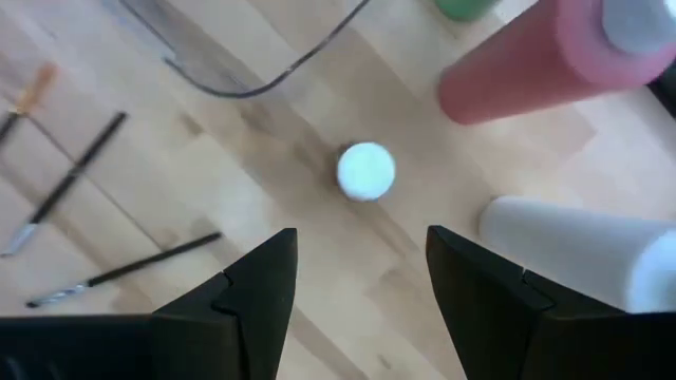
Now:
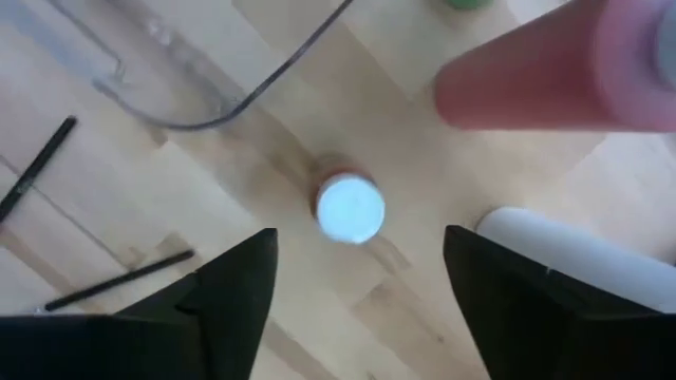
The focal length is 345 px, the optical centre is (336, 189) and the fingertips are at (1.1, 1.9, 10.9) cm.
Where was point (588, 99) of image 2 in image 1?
[561, 71]
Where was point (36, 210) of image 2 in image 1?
[85, 193]
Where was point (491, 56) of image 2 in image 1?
[485, 53]
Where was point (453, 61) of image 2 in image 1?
[453, 63]
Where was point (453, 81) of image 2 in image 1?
[454, 78]
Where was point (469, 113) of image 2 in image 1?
[470, 107]
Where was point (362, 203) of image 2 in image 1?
[378, 162]
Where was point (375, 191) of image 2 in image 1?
[389, 152]
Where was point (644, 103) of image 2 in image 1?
[607, 67]
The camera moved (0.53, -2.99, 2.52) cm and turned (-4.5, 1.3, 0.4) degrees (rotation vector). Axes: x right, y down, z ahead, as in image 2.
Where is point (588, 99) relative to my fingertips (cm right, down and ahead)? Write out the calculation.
Match in image 1: (561, 71)
Lens distortion: small
Without the rotation = (561, 71) rotated by (4.5, -1.3, -0.4) degrees = (556, 40)
Shift in y = 40 - 99 = -59 px
Pixels from centre = 40 - 189 = -149 px
Depth = (focal length × move down - pixels from centre × move ahead) / shift = (345 × (-2.99) - (-149) × 2.52) / (-59) = (-1031.55 - (-375.48)) / (-59) = -656.07 / (-59) = 11.1 cm
Right of the camera = (x - centre x) × depth / focal length = (588 - 336) × 11.1 / 345 = 8.1 cm
Down from the camera = (y - centre y) × depth / focal length = (99 - 189) × 11.1 / 345 = -2.9 cm
From the fingertips = (right, down, depth) - fingertips = (8.1, -2.9, 11.1) - (1.1, 1.9, 10.9) = (7.0, -4.8, 0.2) cm
Between the fingers? no
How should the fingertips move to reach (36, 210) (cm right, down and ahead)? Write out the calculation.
Match in image 1: (85, 193)
Lens distortion: small
Without the rotation = (85, 193) rotated by (4.5, -1.3, -0.4) degrees = (72, 168)
Shift in y = 168 - 210 = -42 px
Pixels from centre = 168 - 189 = -21 px
Depth = (focal length × move down - pixels from centre × move ahead) / shift = (345 × (-2.99) - (-21) × 2.52) / (-42) = (-1031.55 - (-52.92)) / (-42) = -978.63 / (-42) = 23.3 cm
Right of the camera ≈ -20.6 cm
Down from the camera ≈ 1.4 cm
From the fingertips = (right, down, depth) - fingertips = (-20.6, 1.4, 23.3) - (1.1, 1.9, 10.9) = (-21.7, -0.5, 12.4) cm
Between the fingers? no
